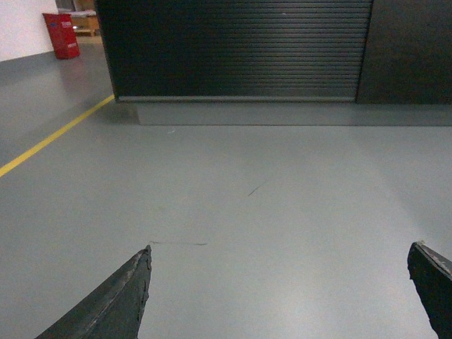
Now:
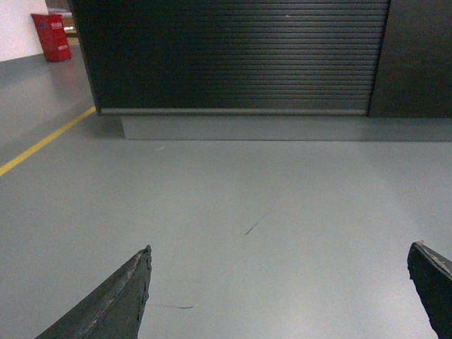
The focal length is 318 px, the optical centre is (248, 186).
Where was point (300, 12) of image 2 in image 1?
[295, 11]
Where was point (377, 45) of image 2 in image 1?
[363, 39]
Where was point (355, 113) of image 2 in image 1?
[344, 100]
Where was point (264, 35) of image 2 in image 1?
[263, 30]
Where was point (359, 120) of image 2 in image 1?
[348, 106]
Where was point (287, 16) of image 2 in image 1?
[283, 13]
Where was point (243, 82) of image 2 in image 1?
[245, 72]
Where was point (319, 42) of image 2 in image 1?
[312, 37]
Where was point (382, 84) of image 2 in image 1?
[368, 74]
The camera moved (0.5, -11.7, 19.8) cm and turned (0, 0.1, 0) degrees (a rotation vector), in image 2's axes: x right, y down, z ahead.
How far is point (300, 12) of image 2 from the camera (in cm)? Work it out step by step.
Same point in image 1: (295, 11)
Lens distortion: small
With the camera's turn undone = (295, 11) rotated by (0, -0.1, 0) degrees = (294, 11)
Parallax in x = 294 − 300 = -6 px, too small to triangulate
Estimated depth ≈ 130.9 cm
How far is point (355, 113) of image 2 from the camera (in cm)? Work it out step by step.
Same point in image 1: (344, 100)
Lens distortion: small
With the camera's turn undone = (344, 100) rotated by (0, -0.1, 0) degrees = (343, 100)
Parallax in y = 100 − 113 = -13 px
Pixels from centre = 100 − 186 = -86 px
Depth = (focal length × move down − pixels from centre × move ahead) ÷ parallax = (318 × (-11.7) − (-86) × 19.8) ÷ (-13) = (-3720.6 − (-1702.8)) ÷ (-13) = -2017.8 ÷ (-13) = 155.2 cm
